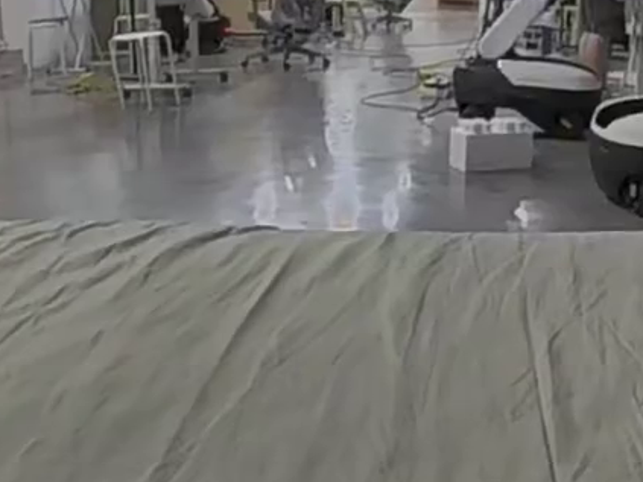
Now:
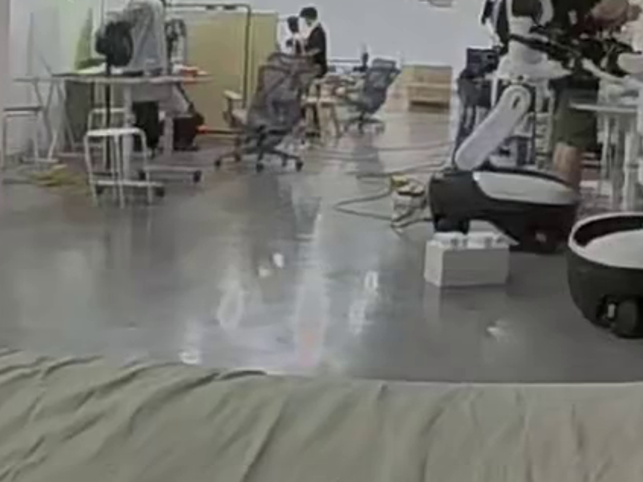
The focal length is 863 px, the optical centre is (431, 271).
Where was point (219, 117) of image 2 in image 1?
[245, 19]
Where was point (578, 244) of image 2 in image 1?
[599, 126]
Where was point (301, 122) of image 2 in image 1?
[328, 21]
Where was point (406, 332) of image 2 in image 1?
[431, 216]
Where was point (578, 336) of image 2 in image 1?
[600, 217]
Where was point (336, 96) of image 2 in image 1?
out of view
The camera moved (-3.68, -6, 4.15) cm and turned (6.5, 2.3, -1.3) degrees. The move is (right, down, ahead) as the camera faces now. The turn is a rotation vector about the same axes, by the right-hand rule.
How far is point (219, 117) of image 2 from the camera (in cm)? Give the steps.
Match in image 1: (245, 19)
Lens distortion: too large to triangulate
Estimated depth: about 658.8 cm
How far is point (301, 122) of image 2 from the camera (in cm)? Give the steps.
Match in image 1: (328, 21)
Lens distortion: too large to triangulate
Estimated depth: about 662.5 cm
